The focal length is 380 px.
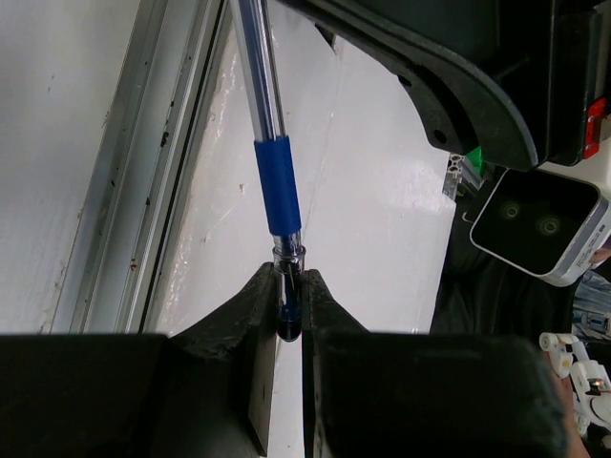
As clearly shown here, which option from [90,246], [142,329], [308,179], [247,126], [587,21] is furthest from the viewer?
[308,179]

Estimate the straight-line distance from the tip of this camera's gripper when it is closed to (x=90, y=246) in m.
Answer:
0.159

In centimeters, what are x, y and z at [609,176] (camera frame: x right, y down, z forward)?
(11.5, -2.1, 14.1)

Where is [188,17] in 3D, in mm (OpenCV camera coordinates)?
(-85, -156, 270)

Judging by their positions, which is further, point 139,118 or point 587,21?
point 139,118

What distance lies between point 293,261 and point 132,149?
0.183 m

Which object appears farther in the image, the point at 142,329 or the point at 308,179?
the point at 308,179

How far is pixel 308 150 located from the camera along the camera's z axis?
379 mm

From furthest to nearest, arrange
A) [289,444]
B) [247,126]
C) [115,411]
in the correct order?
1. [289,444]
2. [247,126]
3. [115,411]

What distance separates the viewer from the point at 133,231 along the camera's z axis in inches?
10.42

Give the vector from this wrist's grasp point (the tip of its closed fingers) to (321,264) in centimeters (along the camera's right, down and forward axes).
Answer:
(2.4, 2.0, 27.8)

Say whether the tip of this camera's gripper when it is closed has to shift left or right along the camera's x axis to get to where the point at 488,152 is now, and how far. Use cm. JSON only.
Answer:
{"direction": "right", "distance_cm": 7.6}

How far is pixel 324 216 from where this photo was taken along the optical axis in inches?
16.49

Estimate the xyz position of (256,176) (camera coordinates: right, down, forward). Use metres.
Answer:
(-0.043, -0.049, 0.326)

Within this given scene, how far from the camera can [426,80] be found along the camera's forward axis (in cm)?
13.2

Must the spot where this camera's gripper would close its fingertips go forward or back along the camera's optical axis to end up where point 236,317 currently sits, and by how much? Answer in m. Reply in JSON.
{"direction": "back", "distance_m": 0.059}

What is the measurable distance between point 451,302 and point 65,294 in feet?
2.476

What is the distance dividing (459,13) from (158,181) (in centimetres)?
22.9

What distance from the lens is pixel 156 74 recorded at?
25.7 cm

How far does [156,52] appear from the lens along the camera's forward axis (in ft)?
0.834

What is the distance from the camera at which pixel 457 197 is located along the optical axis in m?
0.765

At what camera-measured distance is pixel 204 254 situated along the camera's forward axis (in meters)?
0.296

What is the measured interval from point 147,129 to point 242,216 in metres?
0.102

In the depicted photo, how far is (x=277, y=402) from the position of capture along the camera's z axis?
0.401m

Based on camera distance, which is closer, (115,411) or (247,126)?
(115,411)

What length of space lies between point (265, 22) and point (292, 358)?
36.9cm

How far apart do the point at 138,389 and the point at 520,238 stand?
0.170 metres
